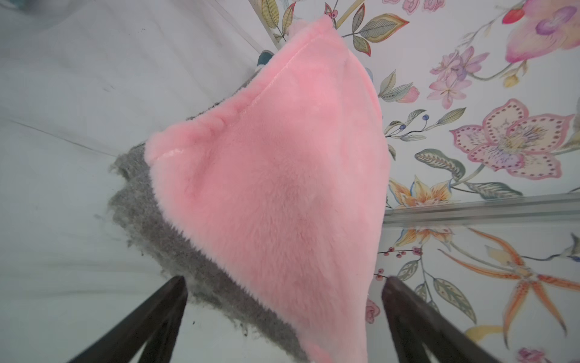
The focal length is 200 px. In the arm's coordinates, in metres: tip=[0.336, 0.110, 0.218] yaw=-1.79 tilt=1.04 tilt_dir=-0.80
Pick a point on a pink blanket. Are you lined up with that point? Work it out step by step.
Pink blanket: at (275, 176)
Spot straight below the gripper: (166, 265)
Error right in the picture ≈ 0.016 m
Error up in the picture ≈ 0.063 m
Picture right, in the arm's axes = (cos(yaw), sin(yaw)) = (cos(-1.79), sin(-1.79)) = (-0.217, -0.976)
Picture up, in the arm's axes = (-sin(yaw), cos(yaw)) = (0.976, -0.217)
Move = error right × picture right + error up × picture up = 0.016 × (-0.217, -0.976) + 0.063 × (0.976, -0.217) = (0.058, -0.029) m
Target = tip + move = (0.336, 0.110) + (0.058, -0.029) = (0.394, 0.081) m
Distance to move = √(0.058² + (-0.029)²) = 0.065 m
Lined up (within 0.02 m)? 0.065 ≥ 0.02, so no
